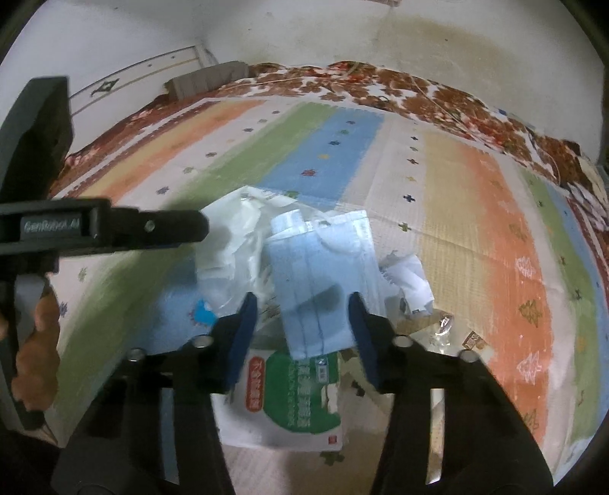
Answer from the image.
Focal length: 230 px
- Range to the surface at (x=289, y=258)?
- About 12.5 centimetres from the camera.
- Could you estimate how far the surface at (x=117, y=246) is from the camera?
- Depth: 8.5 centimetres.
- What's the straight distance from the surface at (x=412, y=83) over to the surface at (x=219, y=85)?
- I get 78.3 centimetres.
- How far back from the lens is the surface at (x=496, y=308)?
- 17.4 centimetres from the camera.
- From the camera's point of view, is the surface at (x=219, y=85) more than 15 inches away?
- yes
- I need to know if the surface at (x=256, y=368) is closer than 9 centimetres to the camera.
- no
